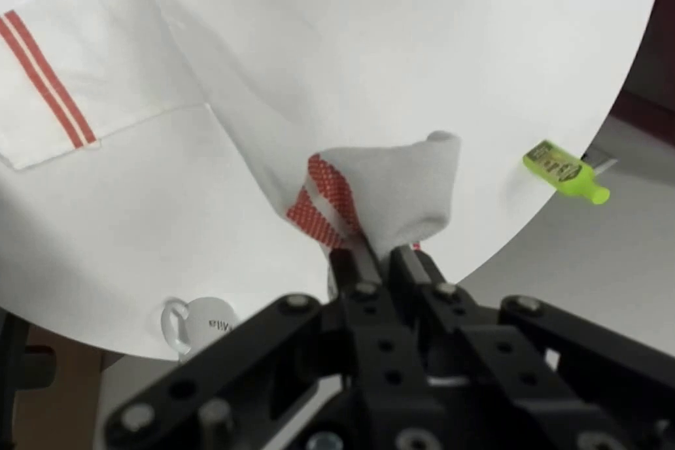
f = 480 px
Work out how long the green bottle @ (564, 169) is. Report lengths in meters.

0.116 meters

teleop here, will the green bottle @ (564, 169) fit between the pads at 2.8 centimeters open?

no

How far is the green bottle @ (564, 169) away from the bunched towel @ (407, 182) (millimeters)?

543 millimeters

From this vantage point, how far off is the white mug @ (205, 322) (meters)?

0.656 meters

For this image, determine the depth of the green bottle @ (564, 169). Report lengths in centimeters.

61.1 centimeters

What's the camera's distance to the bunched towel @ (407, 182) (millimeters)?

167 millimeters

